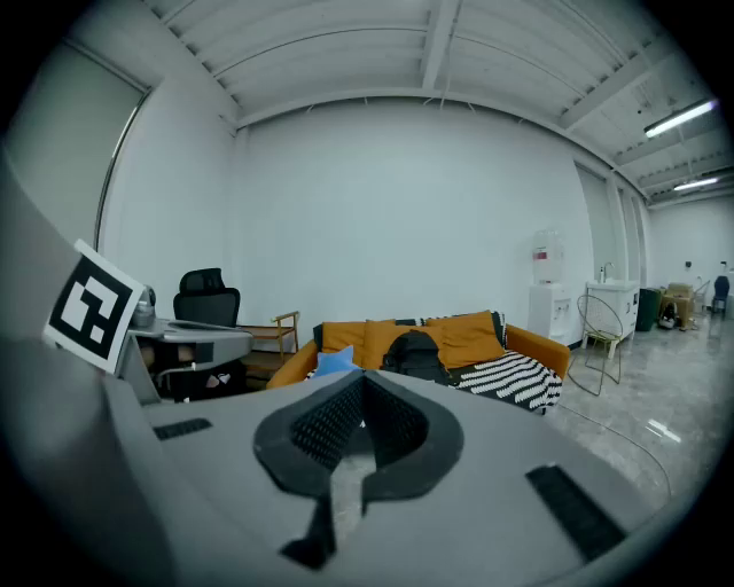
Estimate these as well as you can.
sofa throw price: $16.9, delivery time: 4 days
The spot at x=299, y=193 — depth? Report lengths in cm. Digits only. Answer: 126.3
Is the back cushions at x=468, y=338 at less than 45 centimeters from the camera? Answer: No.
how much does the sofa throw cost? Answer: $16.9
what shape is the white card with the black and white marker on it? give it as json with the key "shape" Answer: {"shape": "square"}
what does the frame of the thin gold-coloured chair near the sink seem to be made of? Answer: metal wire or thin metal rods
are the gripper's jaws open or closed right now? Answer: slightly open, not gripping anything
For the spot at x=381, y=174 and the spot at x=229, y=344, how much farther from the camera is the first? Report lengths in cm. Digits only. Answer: 108.4
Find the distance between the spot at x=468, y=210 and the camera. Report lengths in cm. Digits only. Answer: 120.1
